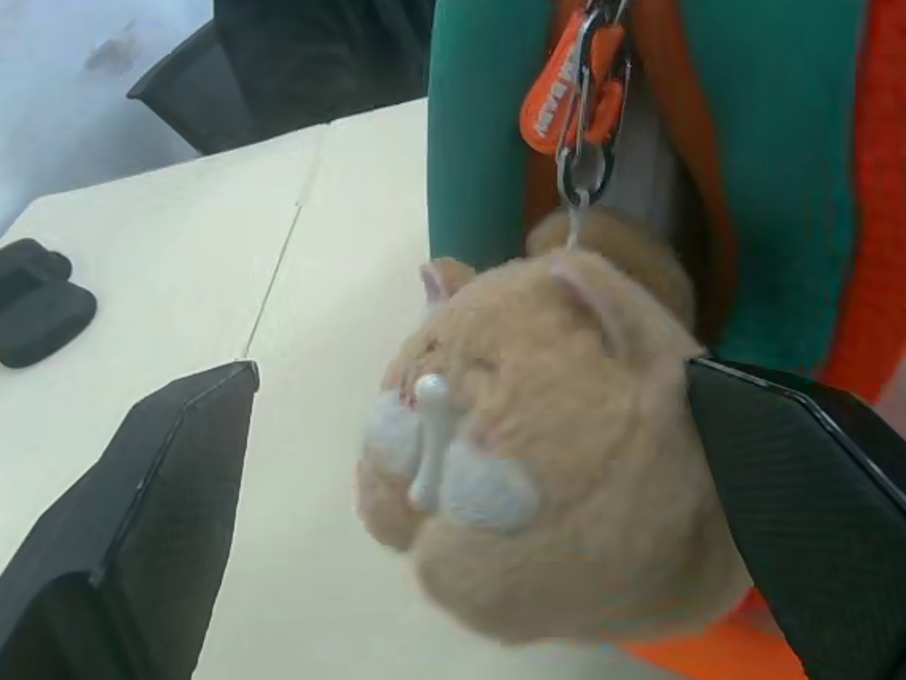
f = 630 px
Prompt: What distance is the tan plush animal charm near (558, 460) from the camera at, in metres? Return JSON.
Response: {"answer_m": 0.09}

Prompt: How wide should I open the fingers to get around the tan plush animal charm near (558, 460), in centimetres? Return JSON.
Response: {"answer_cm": 6}

